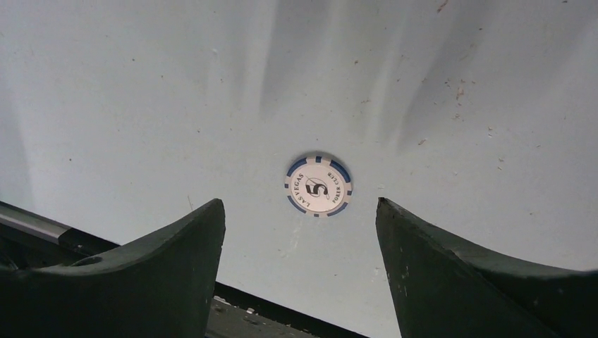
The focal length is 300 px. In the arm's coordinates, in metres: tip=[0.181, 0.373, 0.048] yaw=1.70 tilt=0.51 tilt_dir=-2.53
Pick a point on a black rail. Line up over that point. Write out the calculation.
Black rail: at (282, 310)
Spot straight below the gripper: (314, 177)
Gap right in the picture ≈ -0.024 m
Gap up in the picture ≈ -0.123 m
Picture right, in the arm's axes = (cos(yaw), sin(yaw)) = (cos(1.70), sin(1.70)) = (-0.129, 0.992)
Picture up, in the arm's axes = (-sin(yaw), cos(yaw)) = (-0.992, -0.129)
Move = gap right × picture right + gap up × picture up = -0.024 × (-0.129, 0.992) + (-0.123) × (-0.992, -0.129) = (0.125, -0.008) m
Goal = tip + move = (0.181, 0.373) + (0.125, -0.008) = (0.306, 0.365) m
Distance to move = √(0.125² + (-0.008)²) = 0.125 m
Lined up to begin with (within 0.02 m)? 0.125 ≥ 0.02, so no
